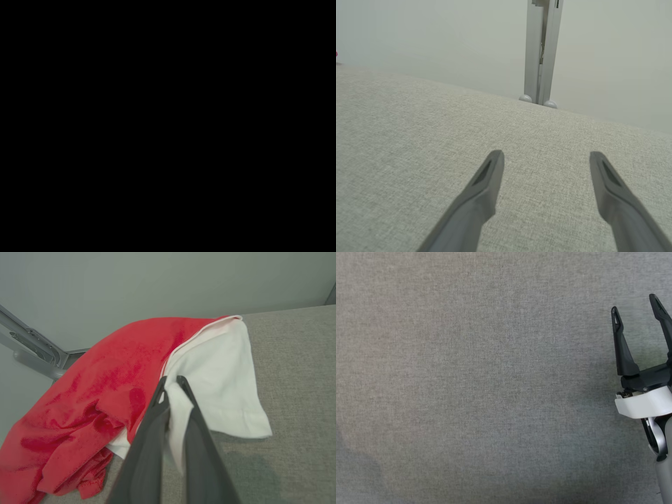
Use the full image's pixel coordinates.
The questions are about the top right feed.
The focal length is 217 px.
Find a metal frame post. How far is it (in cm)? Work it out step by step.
Location: (540, 43)
Opposite edges: (526, 41), (557, 44)
Apparent span = sqrt((557 - 526)^2 + (44 - 41)^2) = 31 px
Real span: about 7.9 cm
Distance = focal length * real span / apparent span = 217 * 7.9 / 31 = 55.3 cm
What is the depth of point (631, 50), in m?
0.490
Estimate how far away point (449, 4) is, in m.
0.546
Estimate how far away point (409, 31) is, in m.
0.618
